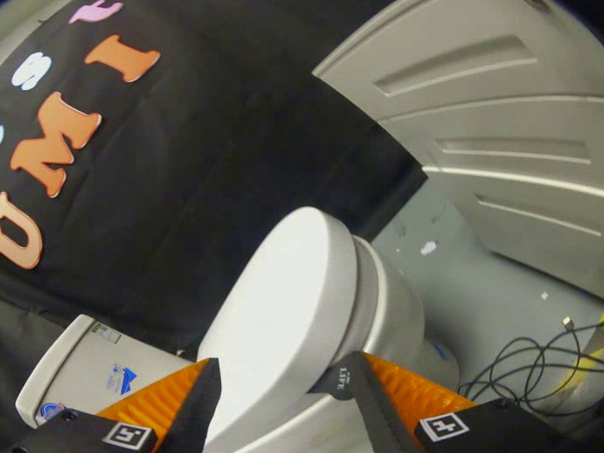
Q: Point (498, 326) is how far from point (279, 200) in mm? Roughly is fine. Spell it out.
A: Eight hundred forty millimetres.
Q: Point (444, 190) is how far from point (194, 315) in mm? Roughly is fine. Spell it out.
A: One thousand one hundred three millimetres.
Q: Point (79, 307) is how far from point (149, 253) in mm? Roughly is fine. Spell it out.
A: Five hundred thirty-one millimetres.
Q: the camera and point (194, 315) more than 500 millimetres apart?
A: Yes.
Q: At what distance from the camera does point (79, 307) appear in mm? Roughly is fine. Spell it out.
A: Nine hundred fifty-eight millimetres.
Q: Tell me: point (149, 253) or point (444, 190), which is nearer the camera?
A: Point (444, 190).
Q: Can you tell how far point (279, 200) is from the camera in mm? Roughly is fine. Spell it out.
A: One thousand forty millimetres.
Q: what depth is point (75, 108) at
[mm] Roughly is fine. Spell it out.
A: Seven hundred thirteen millimetres.
